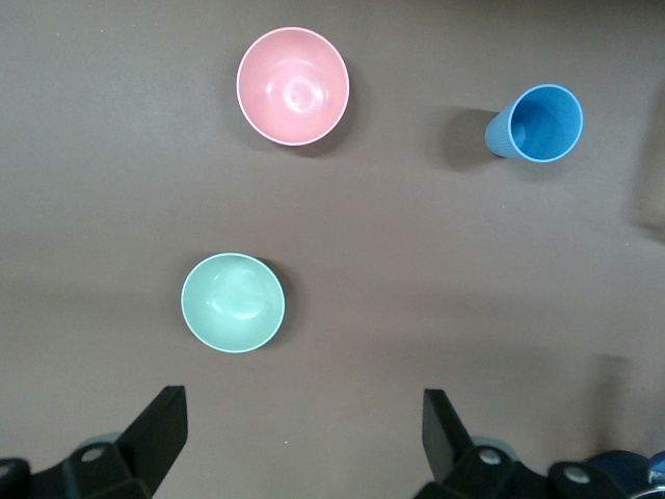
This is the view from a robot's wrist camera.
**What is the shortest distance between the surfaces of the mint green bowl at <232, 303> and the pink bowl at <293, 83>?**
15.6 cm.

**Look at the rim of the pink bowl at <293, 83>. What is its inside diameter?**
12.6 cm.

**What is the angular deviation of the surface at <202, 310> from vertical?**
36°.

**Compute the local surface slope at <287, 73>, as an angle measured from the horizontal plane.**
18°.

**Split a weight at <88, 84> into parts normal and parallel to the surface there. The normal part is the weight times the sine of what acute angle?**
90°.

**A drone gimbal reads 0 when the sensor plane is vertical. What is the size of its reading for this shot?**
81°.

